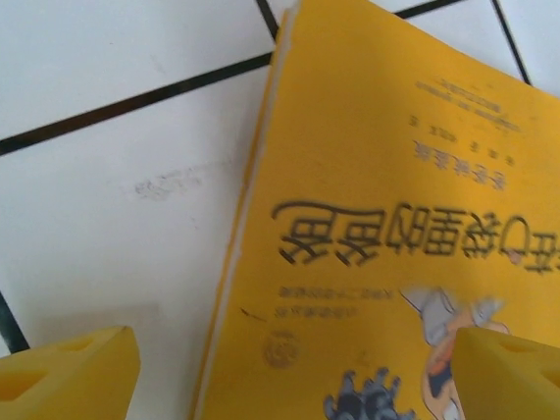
The yellow book at (420, 212) sits 118 millimeters from the camera.
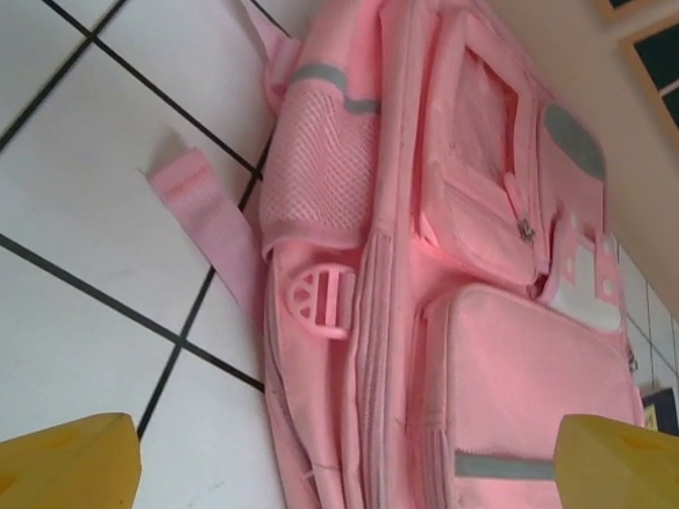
The loose pink strap at (211, 221) sits 248 millimeters from the camera.
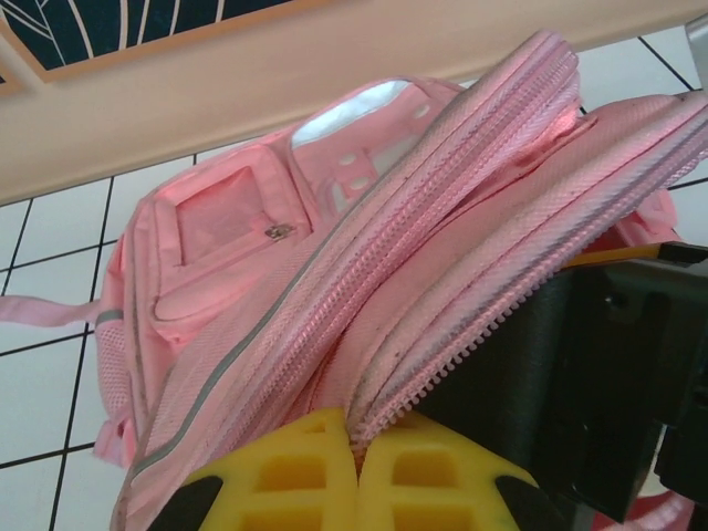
The spot at pixel (71, 281) sits 423 millimeters from the camera.
